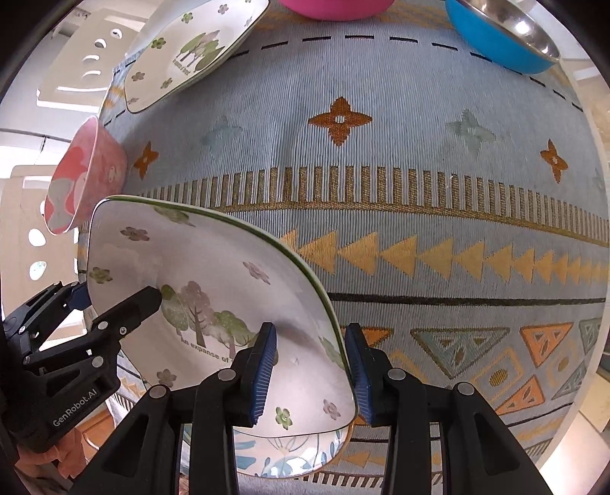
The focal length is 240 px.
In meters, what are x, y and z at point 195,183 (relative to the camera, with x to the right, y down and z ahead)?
(-0.087, -0.067, 0.162)

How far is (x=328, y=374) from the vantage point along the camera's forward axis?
107 millimetres

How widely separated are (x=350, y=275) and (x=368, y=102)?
0.385ft

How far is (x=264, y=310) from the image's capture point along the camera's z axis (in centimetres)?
11.7

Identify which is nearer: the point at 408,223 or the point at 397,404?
the point at 397,404

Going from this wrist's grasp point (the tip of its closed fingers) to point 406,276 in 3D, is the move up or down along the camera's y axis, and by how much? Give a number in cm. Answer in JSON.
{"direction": "up", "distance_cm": 3.2}

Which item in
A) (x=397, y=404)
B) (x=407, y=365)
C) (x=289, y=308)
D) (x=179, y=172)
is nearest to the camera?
(x=397, y=404)

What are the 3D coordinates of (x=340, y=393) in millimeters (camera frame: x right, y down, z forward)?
(17, 62, 103)

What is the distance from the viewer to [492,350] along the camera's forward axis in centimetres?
11.9

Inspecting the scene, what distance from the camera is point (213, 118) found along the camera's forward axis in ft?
0.507

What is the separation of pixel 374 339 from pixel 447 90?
18.4 cm

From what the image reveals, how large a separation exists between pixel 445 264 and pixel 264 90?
0.588 feet

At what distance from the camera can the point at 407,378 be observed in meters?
0.071

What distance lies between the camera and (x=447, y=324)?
12.8cm

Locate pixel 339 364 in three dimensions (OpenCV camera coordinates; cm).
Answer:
(1.5, 4.4, 10.1)

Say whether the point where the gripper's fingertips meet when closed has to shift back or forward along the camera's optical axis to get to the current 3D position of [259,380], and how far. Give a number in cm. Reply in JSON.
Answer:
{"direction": "back", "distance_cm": 5.2}

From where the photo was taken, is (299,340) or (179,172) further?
(179,172)

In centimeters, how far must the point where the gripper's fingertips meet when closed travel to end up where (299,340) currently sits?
1.7

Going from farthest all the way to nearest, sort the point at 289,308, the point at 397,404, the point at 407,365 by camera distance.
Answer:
the point at 407,365 > the point at 289,308 > the point at 397,404

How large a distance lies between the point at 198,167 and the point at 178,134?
0.169 ft

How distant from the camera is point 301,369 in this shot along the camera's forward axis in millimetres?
116

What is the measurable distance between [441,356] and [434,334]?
0.018 metres

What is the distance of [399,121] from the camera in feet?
0.396

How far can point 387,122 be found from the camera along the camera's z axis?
0.403 feet

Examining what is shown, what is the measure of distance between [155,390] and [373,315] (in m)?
0.123

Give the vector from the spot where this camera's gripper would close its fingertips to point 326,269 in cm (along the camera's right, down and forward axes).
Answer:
(1.1, -3.6, 1.6)

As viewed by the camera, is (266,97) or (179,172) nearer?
(266,97)
